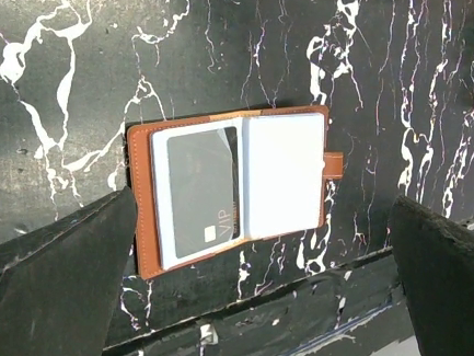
The direct distance between the grey credit card at column 204, row 158 and the card holder at column 150, row 264 works out to three inches.
Lengthwise, the grey credit card comes in at around three inches.
The range from the camera to the grey credit card is eleven inches.
